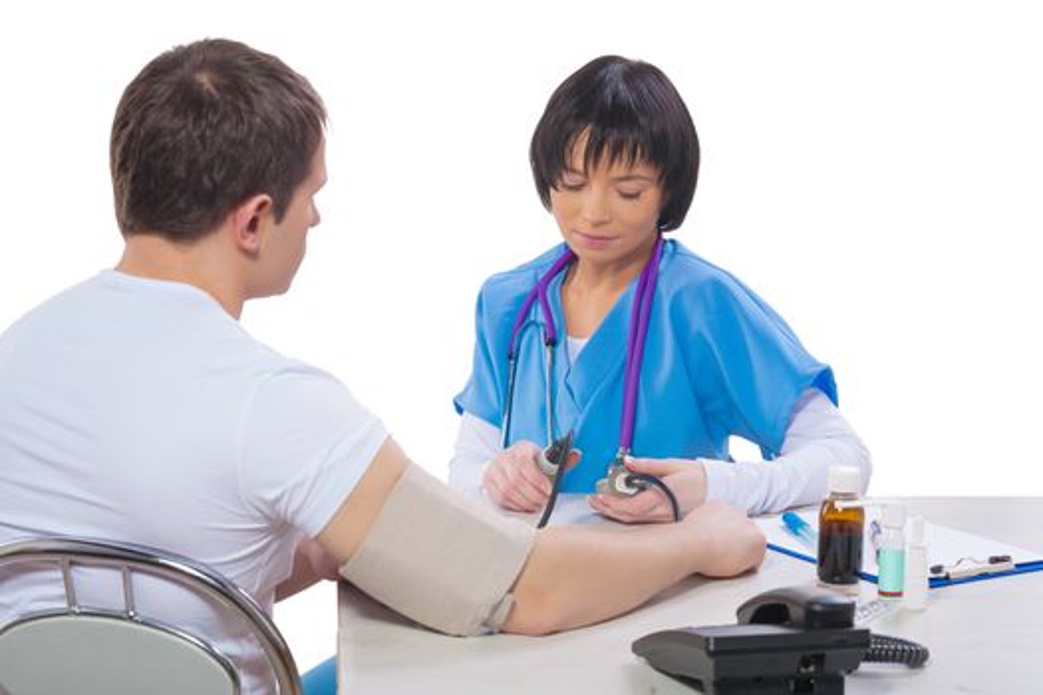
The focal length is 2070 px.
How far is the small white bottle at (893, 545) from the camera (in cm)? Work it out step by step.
Edge pixels: (891, 504), (891, 598)
Actual size across the view: about 7.5 cm
Apparent size = 598 - 504 = 94 px
Distance from the camera = focal length * actual size / apparent size = 2070 * 7.5 / 94 = 165.2 cm
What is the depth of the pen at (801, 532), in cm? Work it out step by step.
Edge pixels: (781, 515), (817, 544)
Actual size across the view: about 4.1 cm
Apparent size = sqrt((817 - 781)^2 + (544 - 515)^2) = 46 px
Distance from the camera = focal length * actual size / apparent size = 2070 * 4.1 / 46 = 184.5 cm
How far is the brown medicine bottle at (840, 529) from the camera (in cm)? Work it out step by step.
Edge pixels: (844, 465), (837, 591)
Actual size across the view: about 10.3 cm
Apparent size = sqrt((844 - 837)^2 + (591 - 465)^2) = 126 px
Distance from the camera = focal length * actual size / apparent size = 2070 * 10.3 / 126 = 169.2 cm
